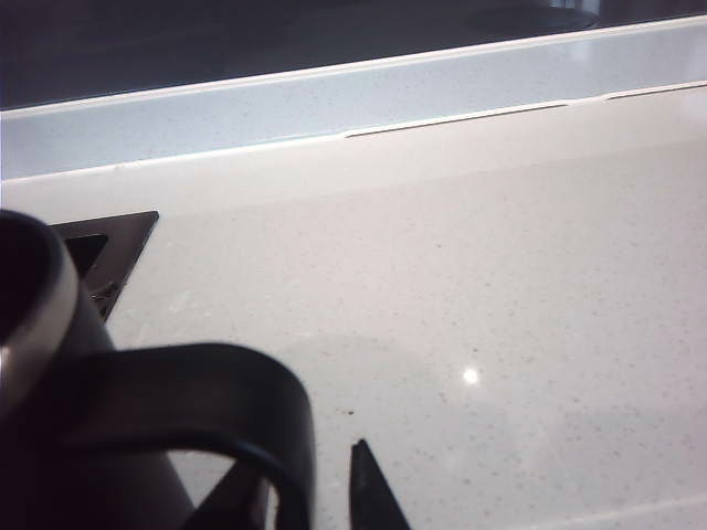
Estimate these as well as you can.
Between the point at (398, 55) and the point at (86, 428), what's closest to the camera? point at (86, 428)
Please tell me the depth of the point at (10, 17) as seen from the camera. Answer in meters. 0.38
So how far away from us is the point at (378, 250) in this picture? Answer in meters. 0.28
Distance from the point at (86, 428) to the point at (303, 319)? Answer in meters. 0.17
How far does the camera sit from the point at (303, 319)? Answer in meters. 0.24
What's the z-distance of the point at (639, 257) from the camera? Answer in meters. 0.25
Using depth, how far is the point at (13, 158) from the point at (398, 55)? Answer in meters. 0.33
Where along the depth axis is the point at (13, 158), counting from the camera? Answer in meters. 0.41
